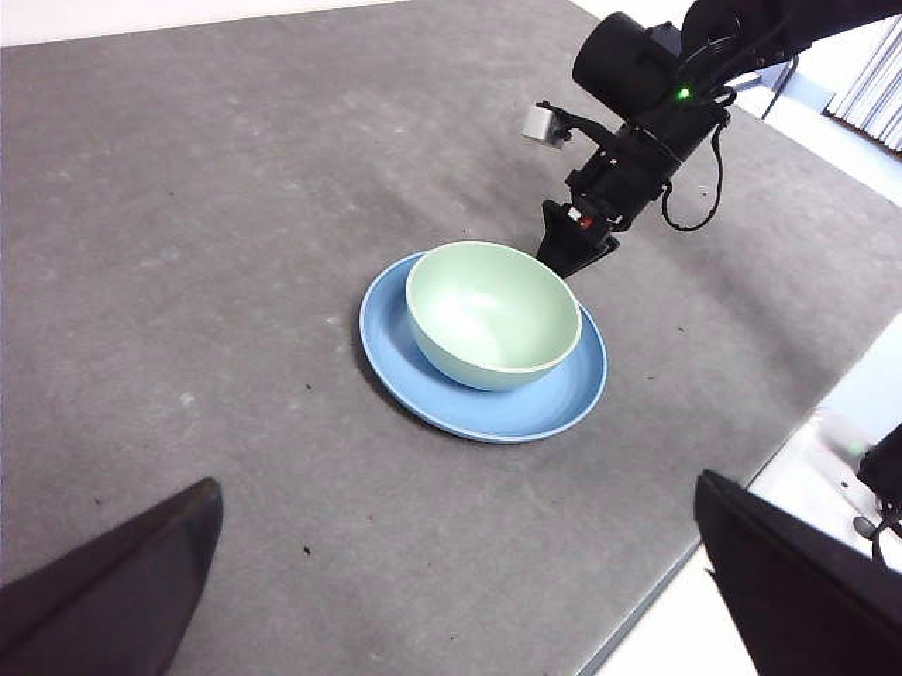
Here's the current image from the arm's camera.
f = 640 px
how far ahead along the gripper direction is the plate located at (423, 387) About 12.9in.
how much to nudge the hand left or right for the plate located at (423, 387) Left by 1.2in.
Would moving the gripper 40in in its pointing direction leave it still before the bowl located at (493, 314)? Reply YES or NO. NO.
